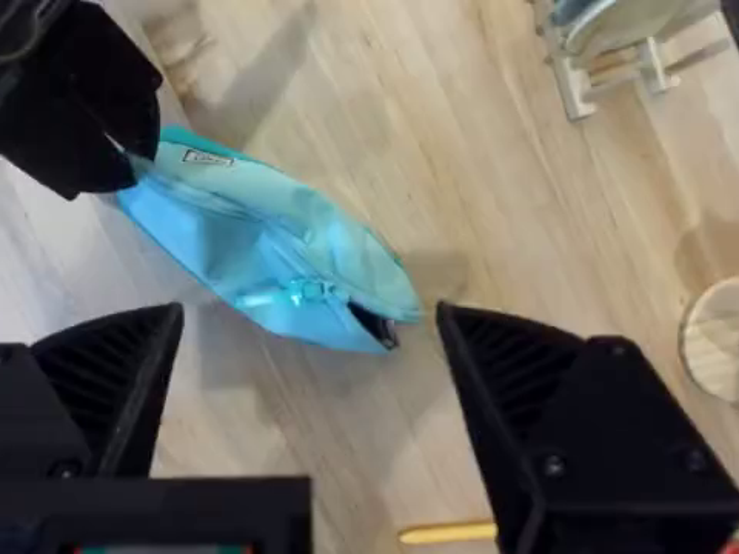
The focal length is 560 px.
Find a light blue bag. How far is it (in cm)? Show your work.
Position in the image: (287, 259)
Edge pixels: (230, 304), (313, 191)
Apparent span = √((313 - 230)² + (304 - 191)²) = 140 px
Physical span ≈ 9.5 cm
Depth = focal length × physical span / apparent span = 560 × 9.5 / 140 = 38.0 cm
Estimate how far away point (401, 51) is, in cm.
42.5
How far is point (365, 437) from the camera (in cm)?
43.7
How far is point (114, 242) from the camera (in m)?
0.421
